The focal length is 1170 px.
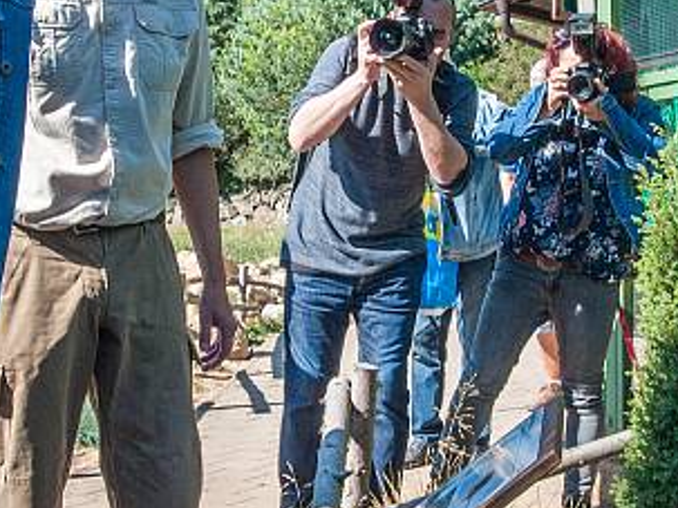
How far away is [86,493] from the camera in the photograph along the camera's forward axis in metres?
5.43

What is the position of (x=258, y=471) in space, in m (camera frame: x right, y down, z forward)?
(-0.41, 1.11, 6.02)

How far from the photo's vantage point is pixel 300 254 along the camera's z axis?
4.08 metres

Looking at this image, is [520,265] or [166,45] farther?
[520,265]

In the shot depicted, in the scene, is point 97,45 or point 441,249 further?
point 441,249

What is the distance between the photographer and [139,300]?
2695 mm

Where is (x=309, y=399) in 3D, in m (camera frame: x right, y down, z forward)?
(-0.10, 0.49, 3.99)

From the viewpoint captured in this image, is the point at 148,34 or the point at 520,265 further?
the point at 520,265

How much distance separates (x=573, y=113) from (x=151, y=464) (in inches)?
92.8

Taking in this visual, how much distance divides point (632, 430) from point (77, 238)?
1524mm

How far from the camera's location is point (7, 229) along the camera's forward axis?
185cm

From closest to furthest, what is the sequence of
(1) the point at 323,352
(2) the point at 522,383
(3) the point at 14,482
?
(3) the point at 14,482, (1) the point at 323,352, (2) the point at 522,383

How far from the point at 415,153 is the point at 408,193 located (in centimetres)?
14

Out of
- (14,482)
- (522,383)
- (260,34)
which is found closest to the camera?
(14,482)

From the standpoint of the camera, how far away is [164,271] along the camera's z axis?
9.06 ft

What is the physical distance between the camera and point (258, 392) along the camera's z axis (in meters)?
8.05

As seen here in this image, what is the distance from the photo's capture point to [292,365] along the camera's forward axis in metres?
4.03

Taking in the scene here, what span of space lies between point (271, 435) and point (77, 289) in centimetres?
441

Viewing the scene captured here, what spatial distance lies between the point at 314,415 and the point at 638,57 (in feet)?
8.26

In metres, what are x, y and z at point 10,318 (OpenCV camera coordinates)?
(-0.73, 0.14, 2.60)

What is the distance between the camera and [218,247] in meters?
3.12

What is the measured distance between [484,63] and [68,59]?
93.8ft

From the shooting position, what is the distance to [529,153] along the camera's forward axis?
14.4ft
